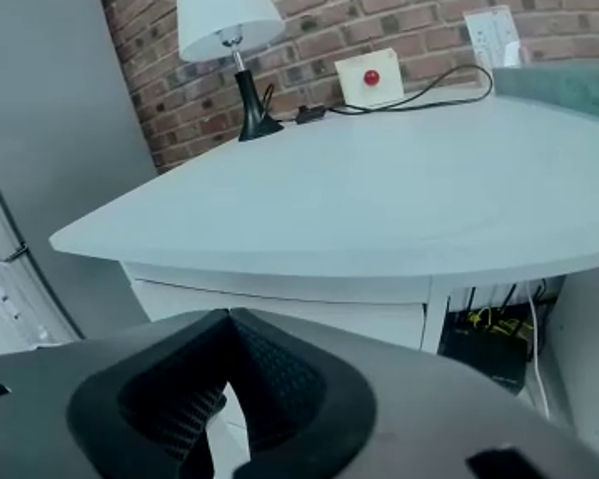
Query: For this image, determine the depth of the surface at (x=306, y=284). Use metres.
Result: About 0.181 m.
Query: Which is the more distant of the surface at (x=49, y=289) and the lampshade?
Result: The surface at (x=49, y=289).
